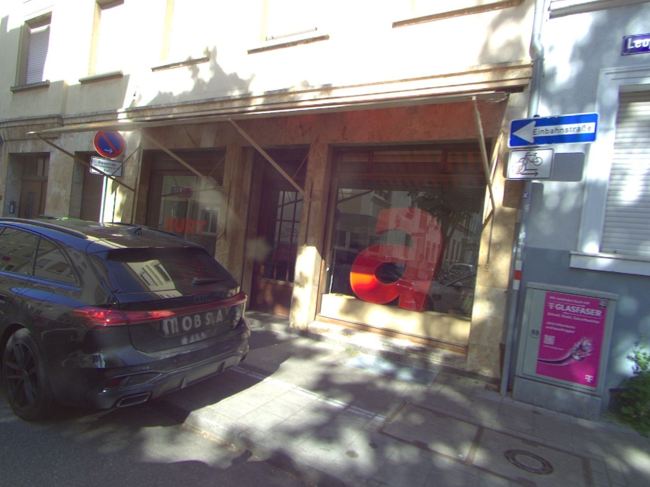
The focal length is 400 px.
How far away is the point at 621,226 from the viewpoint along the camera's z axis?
4.49 metres

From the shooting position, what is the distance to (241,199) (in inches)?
270

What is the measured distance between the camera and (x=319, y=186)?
599cm

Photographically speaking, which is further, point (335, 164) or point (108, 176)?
point (108, 176)

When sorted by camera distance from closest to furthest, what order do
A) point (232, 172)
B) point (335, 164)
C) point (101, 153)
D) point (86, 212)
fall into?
point (335, 164) → point (232, 172) → point (101, 153) → point (86, 212)

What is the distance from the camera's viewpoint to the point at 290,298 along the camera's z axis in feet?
22.5

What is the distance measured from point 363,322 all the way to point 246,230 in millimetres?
2539

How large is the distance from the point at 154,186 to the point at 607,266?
7.81 m

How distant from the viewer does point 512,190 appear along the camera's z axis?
4.79 meters

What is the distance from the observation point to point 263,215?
7247mm

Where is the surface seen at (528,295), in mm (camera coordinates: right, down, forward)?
(2273, 562, 4619)

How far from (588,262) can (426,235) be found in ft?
6.36

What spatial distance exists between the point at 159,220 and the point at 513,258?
22.8ft

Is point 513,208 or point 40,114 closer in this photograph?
point 513,208

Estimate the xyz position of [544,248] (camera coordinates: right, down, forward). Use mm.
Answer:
(2455, 59, 4649)

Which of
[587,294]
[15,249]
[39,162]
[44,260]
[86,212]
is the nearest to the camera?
[44,260]

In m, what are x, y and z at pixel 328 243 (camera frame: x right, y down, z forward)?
(0.05, 0.00, 6.28)

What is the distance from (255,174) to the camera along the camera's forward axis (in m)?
6.99

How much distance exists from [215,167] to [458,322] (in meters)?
4.84

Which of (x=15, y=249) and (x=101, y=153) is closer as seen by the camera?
(x=15, y=249)

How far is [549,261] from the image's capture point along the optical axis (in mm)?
4572

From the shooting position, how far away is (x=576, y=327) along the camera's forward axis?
13.6 feet

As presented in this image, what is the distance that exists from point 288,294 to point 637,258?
185 inches
